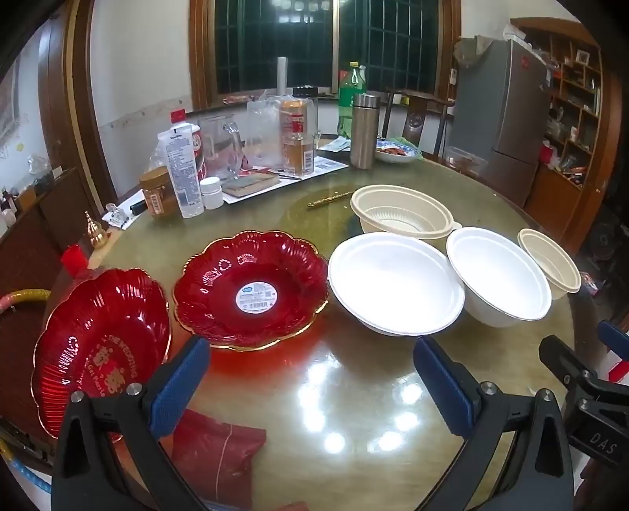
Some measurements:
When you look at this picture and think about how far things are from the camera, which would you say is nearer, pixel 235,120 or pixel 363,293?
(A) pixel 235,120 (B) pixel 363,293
(B)

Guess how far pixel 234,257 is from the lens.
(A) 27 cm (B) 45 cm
(A)

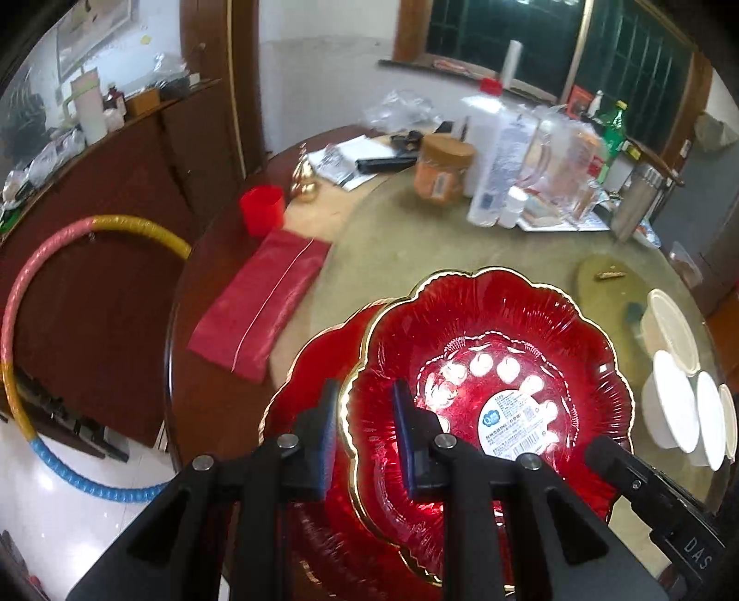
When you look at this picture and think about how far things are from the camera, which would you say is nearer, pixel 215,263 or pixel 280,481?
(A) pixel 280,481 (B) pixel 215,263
(A)

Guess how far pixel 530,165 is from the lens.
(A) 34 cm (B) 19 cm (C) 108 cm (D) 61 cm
(A)

